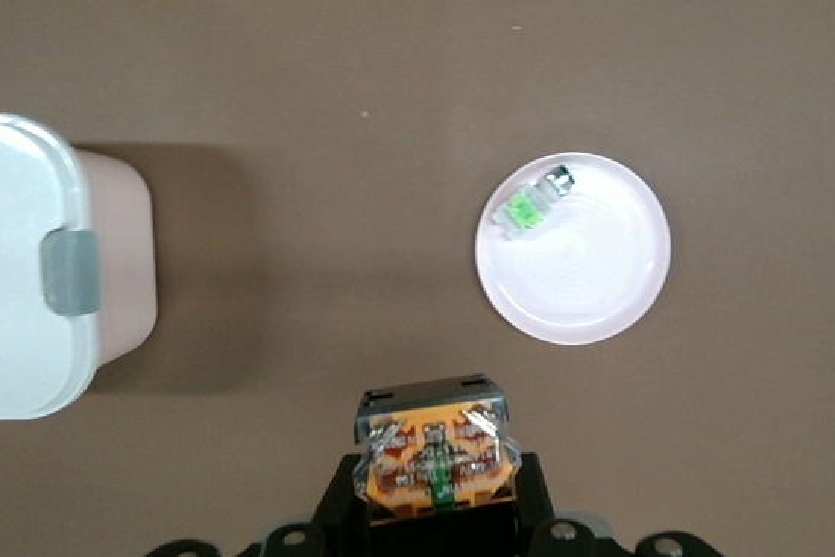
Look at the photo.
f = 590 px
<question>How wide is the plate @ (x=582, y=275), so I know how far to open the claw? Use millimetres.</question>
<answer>approx. 188 millimetres</answer>
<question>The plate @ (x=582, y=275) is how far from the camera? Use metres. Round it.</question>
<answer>approx. 0.58 metres</answer>
